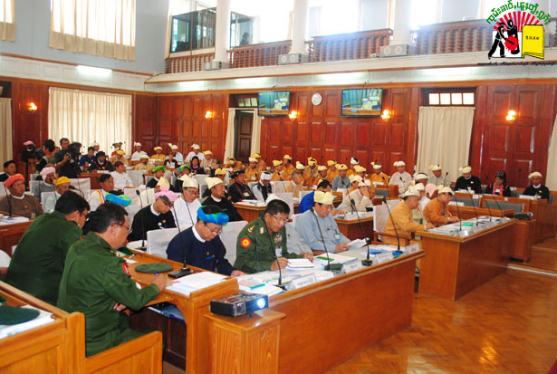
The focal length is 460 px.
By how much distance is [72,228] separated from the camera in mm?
2930

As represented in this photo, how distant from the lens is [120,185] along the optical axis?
9.38m

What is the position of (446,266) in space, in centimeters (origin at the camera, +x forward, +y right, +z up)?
(511, 185, -88)

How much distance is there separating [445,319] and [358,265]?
5.25 feet

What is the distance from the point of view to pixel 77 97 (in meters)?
15.0

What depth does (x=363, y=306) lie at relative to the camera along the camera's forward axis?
11.7ft

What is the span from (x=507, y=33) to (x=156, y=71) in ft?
38.7

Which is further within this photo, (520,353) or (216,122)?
(216,122)

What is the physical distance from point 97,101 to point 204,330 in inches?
575

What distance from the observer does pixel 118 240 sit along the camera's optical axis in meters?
2.49

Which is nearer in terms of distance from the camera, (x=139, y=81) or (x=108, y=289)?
(x=108, y=289)

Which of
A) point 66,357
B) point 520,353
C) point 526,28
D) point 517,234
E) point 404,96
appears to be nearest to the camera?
point 66,357

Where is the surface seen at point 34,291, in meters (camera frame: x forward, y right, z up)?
(2.84, -1.49, -0.64)

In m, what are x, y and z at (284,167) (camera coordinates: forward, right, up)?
(12.34, 0.17, 0.51)

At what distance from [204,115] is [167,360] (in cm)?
1287

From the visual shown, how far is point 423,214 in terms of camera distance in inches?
257

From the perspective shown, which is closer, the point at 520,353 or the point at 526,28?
the point at 520,353

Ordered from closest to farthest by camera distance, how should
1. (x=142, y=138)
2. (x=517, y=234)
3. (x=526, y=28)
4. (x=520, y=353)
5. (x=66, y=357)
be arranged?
(x=66, y=357) → (x=520, y=353) → (x=517, y=234) → (x=526, y=28) → (x=142, y=138)

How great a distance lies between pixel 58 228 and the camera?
9.41 feet

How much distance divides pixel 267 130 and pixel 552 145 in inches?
299

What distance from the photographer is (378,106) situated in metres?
11.7

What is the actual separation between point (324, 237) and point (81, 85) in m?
12.9

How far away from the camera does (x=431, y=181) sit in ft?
35.7
